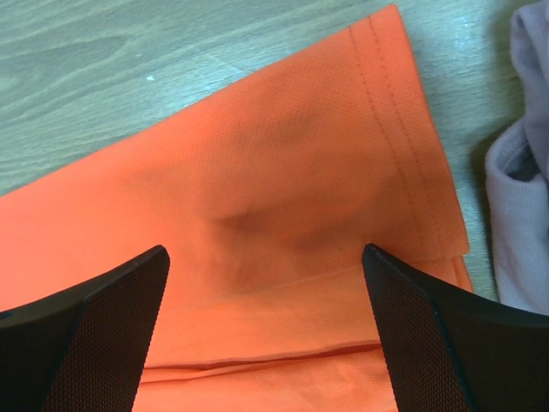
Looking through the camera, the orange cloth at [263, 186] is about one hundred fifty-one millimetres away.
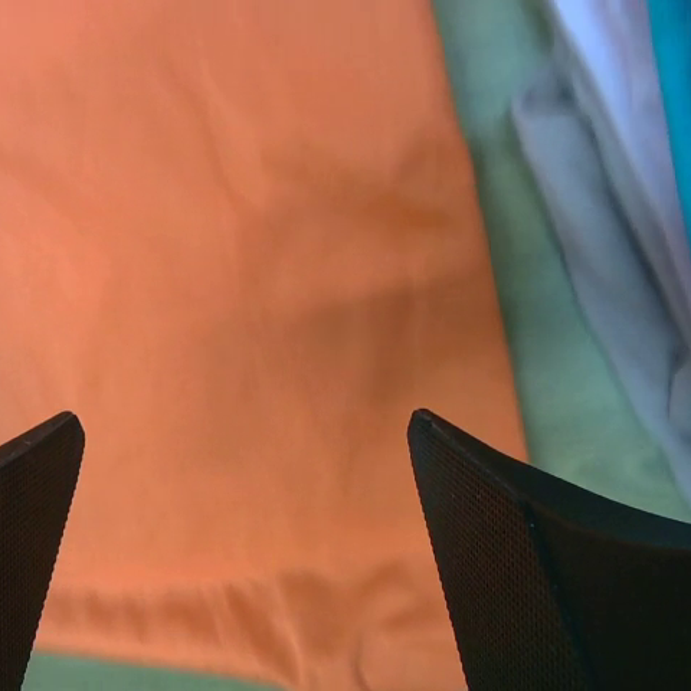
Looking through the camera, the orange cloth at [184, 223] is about two hundred thirty-one millimetres away.
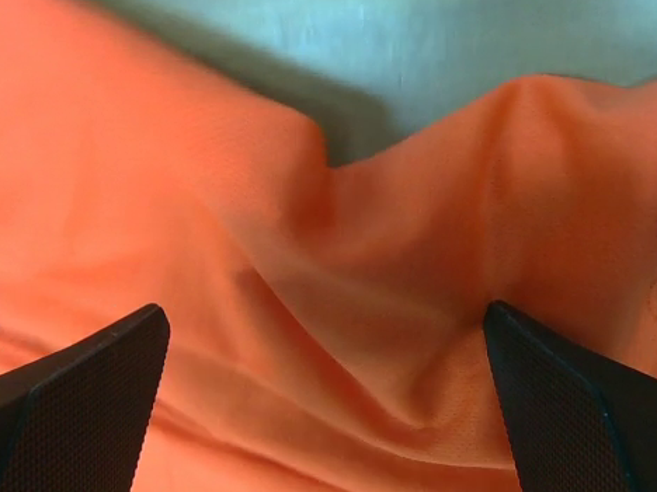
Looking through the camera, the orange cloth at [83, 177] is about one hundred seventy-four millimetres away.
